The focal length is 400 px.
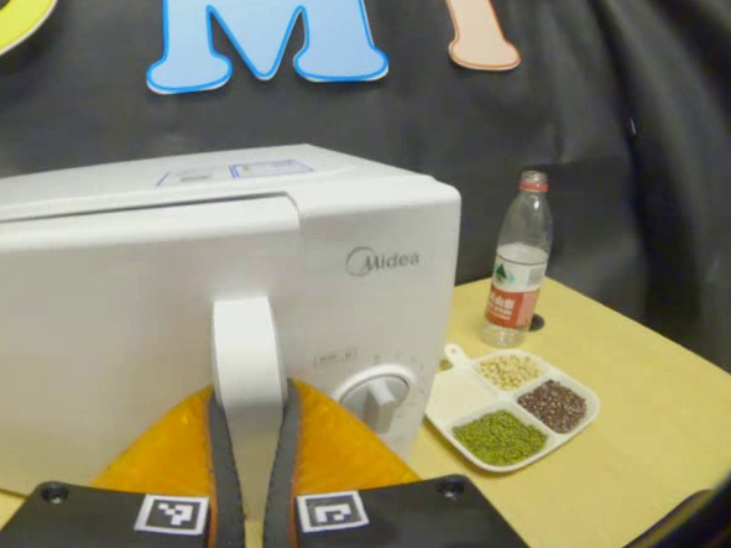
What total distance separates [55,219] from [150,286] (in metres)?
0.057

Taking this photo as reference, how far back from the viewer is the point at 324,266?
0.161 metres

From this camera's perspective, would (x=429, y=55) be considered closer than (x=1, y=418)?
No

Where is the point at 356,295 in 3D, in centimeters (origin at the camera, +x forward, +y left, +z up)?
(17.2, 0.3, -1.0)

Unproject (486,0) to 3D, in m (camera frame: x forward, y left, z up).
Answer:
(0.587, -0.297, 0.577)

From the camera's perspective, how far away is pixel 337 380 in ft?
0.617

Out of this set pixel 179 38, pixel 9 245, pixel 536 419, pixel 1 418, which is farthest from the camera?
pixel 179 38

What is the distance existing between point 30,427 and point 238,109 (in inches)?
19.35

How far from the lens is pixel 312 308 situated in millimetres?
167

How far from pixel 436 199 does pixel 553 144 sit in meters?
0.714

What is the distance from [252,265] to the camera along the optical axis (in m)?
0.150

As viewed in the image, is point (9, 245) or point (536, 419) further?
point (536, 419)

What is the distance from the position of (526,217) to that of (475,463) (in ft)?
0.943

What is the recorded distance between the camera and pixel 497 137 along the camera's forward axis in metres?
0.662

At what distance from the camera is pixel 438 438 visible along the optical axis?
348 millimetres

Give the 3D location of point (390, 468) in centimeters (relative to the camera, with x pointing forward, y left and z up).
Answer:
(10.1, -1.1, -6.3)

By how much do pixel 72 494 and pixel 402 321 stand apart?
15.5cm

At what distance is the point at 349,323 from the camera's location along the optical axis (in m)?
0.178

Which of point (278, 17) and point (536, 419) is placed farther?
point (278, 17)

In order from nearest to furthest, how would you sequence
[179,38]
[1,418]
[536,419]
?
[1,418] < [536,419] < [179,38]

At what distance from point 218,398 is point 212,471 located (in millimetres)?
43

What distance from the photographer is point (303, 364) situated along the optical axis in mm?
177

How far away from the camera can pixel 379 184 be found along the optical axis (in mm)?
171
